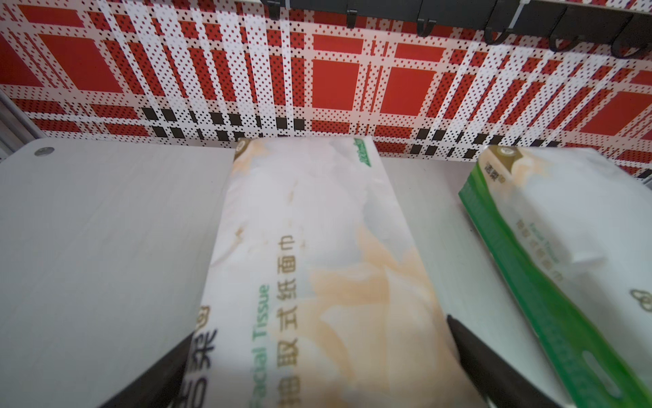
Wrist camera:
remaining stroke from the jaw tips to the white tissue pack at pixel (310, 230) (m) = 0.016
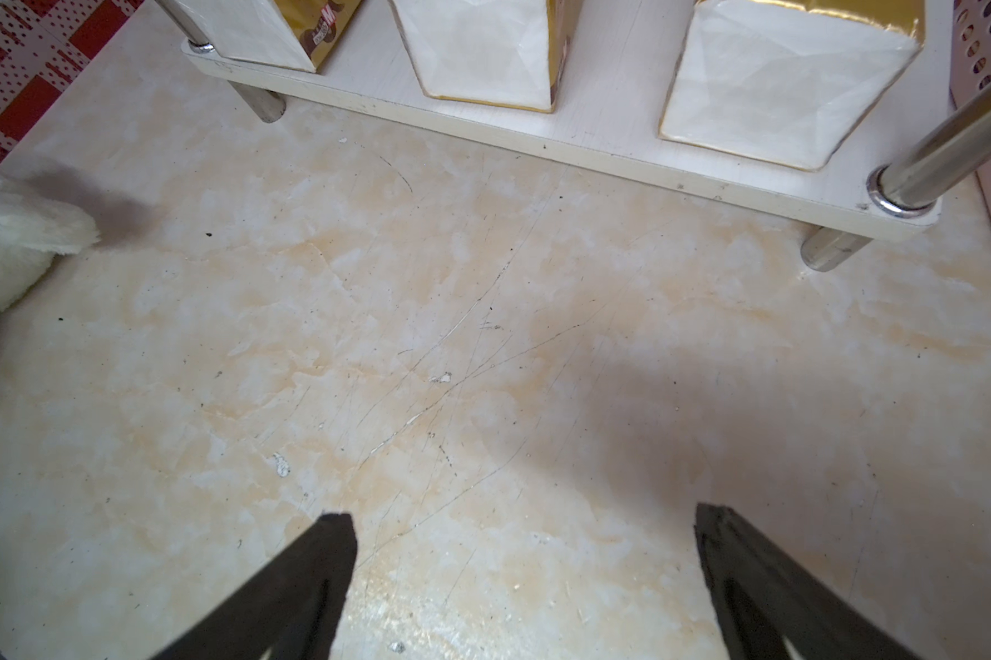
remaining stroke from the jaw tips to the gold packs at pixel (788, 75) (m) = 0.129
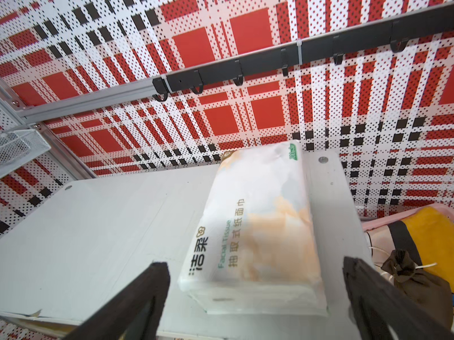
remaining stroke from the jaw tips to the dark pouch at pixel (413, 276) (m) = 0.155
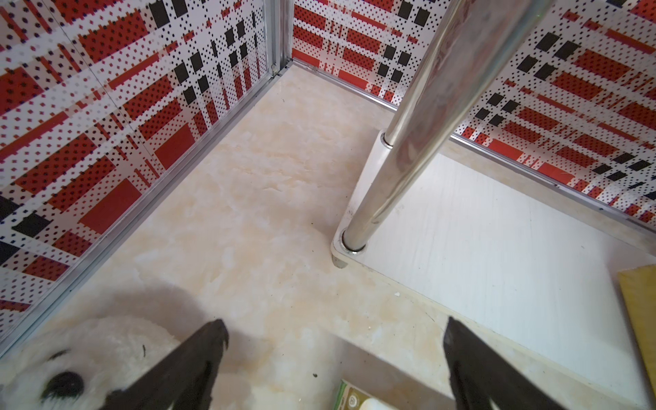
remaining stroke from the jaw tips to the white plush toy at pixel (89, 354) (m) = 0.036
